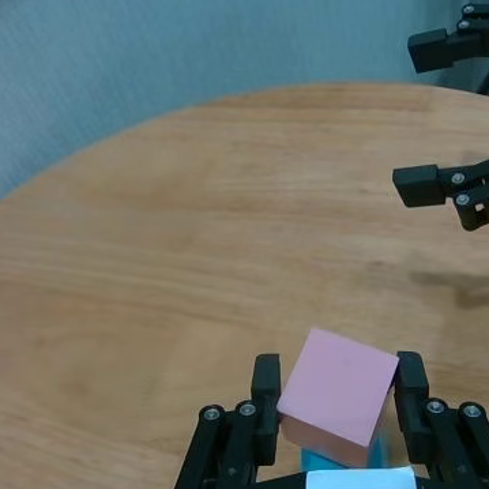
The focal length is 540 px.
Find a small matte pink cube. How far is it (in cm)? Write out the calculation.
Pixel: (335, 390)
Edges: (316, 451), (356, 342)
Size in pixels = sqrt((356 - 316)^2 + (451 - 342)^2) = 116 px
True size ≈ 3.6 cm
Distance = focal length * true size / size in pixels = 540 * 3.6 / 116 = 16.8 cm
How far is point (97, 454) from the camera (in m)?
0.273
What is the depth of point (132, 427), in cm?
27.9
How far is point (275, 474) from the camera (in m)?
0.249
